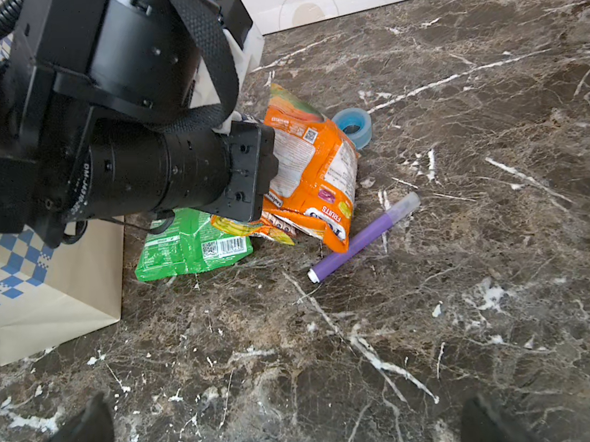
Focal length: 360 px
Query: If you crop this photo from the top edge downward, is the green packet at pixel (192, 248) the last of the two to be cut away, compared with the blue tape roll?
Result: Yes.
Query: Which direction, right or left from the camera's perspective, does the green packet at pixel (192, 248) travel if someone pushes it directly away from the blue tape roll?
Result: Left.
Query: Suppose I flip the picture like a mirror. Where does the blue tape roll land relative to the green packet at pixel (192, 248): right or left?
Result: Left.
